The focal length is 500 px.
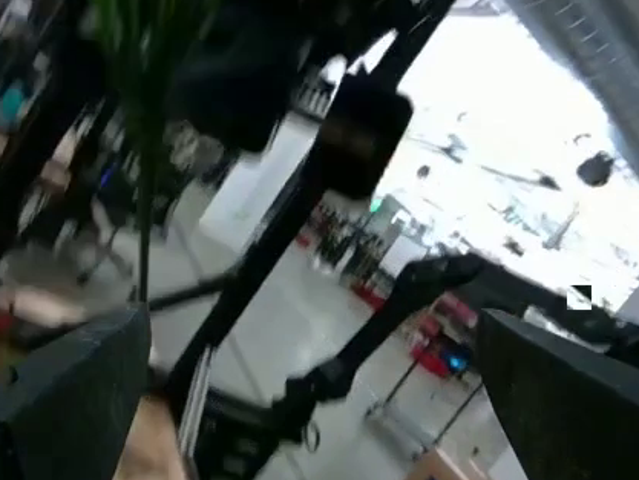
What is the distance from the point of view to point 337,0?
269 millimetres

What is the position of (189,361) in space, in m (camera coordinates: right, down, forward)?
(-0.204, 0.189, 0.758)

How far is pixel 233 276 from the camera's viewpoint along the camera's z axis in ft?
2.42

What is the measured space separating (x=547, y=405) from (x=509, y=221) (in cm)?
436.5

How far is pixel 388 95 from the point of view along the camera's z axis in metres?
0.23

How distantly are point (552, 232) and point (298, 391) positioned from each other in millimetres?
3605

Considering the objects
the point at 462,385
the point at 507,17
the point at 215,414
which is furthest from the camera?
the point at 462,385

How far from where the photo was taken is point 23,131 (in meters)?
0.54

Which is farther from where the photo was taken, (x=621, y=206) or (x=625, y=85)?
(x=621, y=206)

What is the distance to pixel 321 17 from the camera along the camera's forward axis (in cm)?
26.4

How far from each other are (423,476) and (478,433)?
1.07 metres

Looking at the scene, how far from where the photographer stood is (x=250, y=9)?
0.25 m

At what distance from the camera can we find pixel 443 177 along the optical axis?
14.430 ft

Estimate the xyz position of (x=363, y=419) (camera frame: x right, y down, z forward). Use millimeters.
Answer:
(335, 1392, 3875)

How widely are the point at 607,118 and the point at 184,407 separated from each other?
2761 mm

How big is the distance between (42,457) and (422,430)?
13.508ft

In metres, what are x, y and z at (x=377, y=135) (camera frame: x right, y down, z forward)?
(0.027, -0.049, 0.239)

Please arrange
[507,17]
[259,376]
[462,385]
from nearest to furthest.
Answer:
[507,17] → [259,376] → [462,385]

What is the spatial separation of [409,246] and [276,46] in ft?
14.58

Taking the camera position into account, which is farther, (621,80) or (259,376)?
(259,376)

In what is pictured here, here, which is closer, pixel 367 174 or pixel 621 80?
pixel 367 174

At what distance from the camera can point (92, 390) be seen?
76 mm

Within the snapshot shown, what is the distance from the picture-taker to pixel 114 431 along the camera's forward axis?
0.09 m
